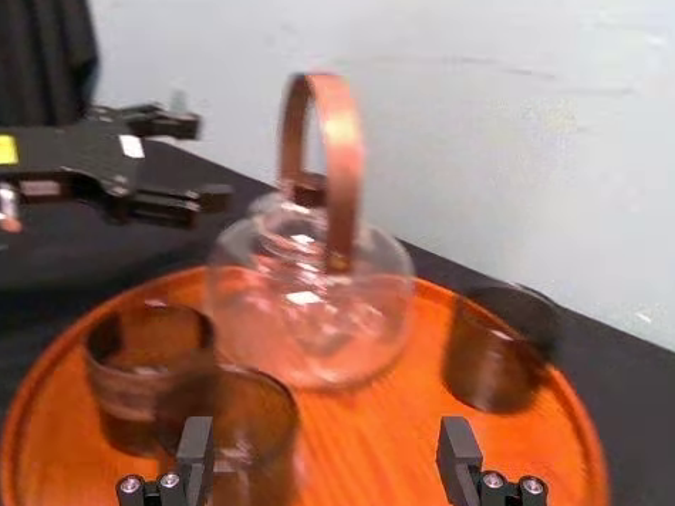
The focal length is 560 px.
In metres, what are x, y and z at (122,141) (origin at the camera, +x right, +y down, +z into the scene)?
(-0.138, -0.072, 0.354)

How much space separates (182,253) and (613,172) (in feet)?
1.222

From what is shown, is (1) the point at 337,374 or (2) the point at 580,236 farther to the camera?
(2) the point at 580,236

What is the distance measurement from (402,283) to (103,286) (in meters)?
0.257

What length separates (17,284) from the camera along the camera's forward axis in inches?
17.90

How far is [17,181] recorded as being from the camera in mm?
318

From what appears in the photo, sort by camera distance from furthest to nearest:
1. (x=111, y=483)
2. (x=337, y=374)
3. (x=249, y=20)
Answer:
(x=249, y=20) → (x=337, y=374) → (x=111, y=483)

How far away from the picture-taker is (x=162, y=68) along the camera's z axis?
2.674 ft

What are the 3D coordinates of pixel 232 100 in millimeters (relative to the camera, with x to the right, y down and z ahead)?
(-137, -199, 726)

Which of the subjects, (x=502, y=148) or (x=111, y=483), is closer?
(x=111, y=483)

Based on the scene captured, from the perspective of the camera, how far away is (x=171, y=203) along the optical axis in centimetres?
33.3

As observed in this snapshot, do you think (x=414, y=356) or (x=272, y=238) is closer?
(x=272, y=238)

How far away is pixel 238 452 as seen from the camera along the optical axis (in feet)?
0.941

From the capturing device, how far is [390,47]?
0.540m

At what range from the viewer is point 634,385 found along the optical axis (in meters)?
0.385

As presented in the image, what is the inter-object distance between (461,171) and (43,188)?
0.354 meters

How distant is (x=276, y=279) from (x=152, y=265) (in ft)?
0.685

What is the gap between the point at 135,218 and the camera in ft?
1.108

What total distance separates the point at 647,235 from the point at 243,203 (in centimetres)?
41.1

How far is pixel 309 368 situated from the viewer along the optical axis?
33.4 cm

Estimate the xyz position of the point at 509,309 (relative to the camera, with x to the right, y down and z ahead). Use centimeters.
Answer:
(11.3, 3.7, 37.6)

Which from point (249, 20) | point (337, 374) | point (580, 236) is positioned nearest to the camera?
point (337, 374)

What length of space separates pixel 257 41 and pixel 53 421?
498 mm
